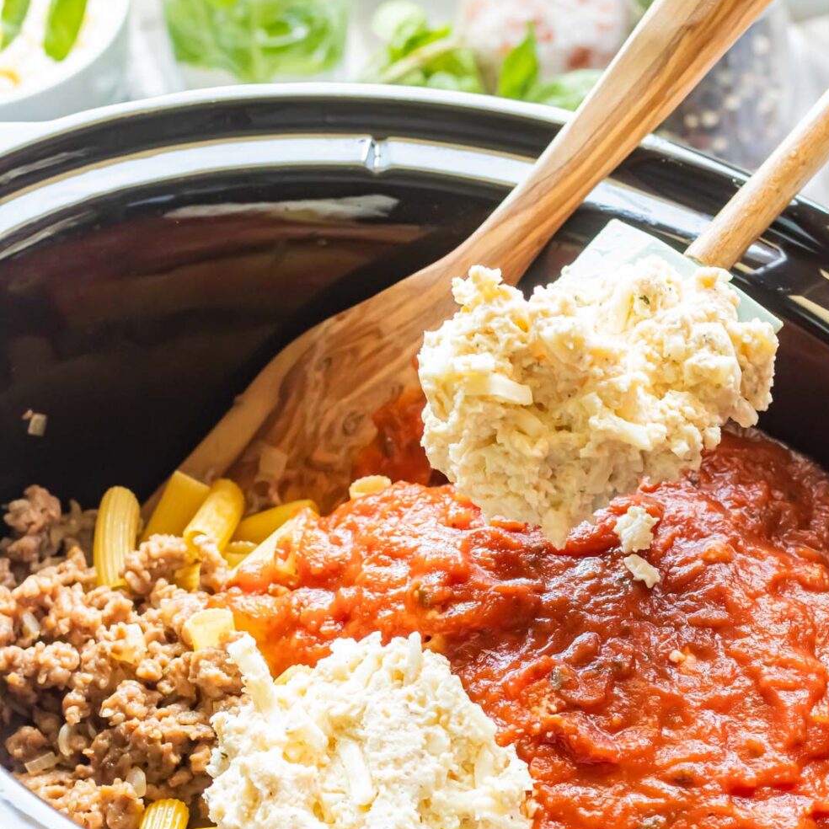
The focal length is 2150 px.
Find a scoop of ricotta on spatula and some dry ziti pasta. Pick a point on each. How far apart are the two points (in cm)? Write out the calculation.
Scoop of ricotta on spatula: at (588, 384), depth ≈ 61.0 cm
Dry ziti pasta: at (115, 534), depth ≈ 71.7 cm
Difference across the image ≈ 15.7 cm
Depth difference = 71.7 - 61.0 = 10.7 cm
Total distance = √(difference across the image² + depth difference²) = √(15.7² + 10.7²) = 19.0 cm
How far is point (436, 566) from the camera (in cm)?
67.0
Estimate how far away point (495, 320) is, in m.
0.605
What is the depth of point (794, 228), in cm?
68.9
